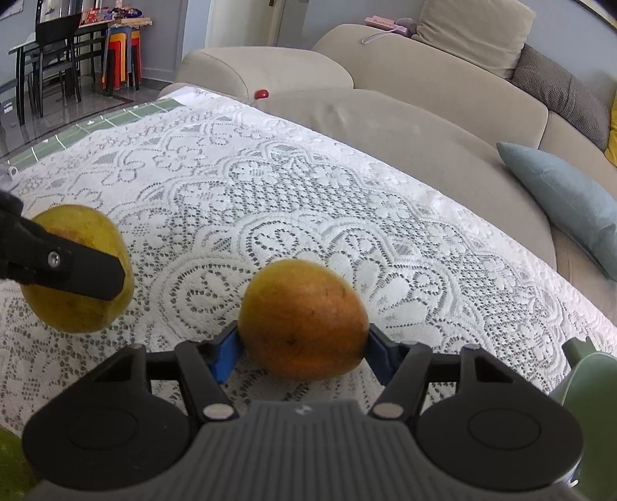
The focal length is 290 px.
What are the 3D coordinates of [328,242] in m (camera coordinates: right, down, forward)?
(0.020, -0.014, 0.242)

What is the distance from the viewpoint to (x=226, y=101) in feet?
1.572

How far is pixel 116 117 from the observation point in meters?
0.380

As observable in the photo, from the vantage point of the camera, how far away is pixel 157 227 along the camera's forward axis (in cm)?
21.6

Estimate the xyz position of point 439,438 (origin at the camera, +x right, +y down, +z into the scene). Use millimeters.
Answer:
(27, 35, 44)

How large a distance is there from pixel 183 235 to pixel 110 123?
337 millimetres

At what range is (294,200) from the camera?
0.916 feet

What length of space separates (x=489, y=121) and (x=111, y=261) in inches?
44.23

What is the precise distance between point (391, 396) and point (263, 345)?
0.062 metres

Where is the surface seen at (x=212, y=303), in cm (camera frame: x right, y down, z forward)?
(-5.9, 2.8, 17.8)

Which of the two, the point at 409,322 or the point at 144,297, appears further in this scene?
the point at 409,322

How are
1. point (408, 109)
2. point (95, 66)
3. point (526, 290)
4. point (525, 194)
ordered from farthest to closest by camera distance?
point (95, 66) → point (408, 109) → point (525, 194) → point (526, 290)

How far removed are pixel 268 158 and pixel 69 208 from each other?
26.3 centimetres

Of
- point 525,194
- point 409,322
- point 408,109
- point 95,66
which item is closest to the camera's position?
point 409,322

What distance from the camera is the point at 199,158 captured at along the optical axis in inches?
12.06

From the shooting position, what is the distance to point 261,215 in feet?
0.825

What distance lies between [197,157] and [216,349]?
276mm

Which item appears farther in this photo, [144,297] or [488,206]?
[488,206]

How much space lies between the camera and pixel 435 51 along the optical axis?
31.51 inches

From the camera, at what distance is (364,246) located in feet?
0.816

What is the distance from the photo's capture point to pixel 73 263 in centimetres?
7.8

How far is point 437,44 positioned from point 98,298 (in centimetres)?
126.7

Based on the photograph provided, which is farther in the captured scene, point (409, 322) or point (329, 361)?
point (409, 322)
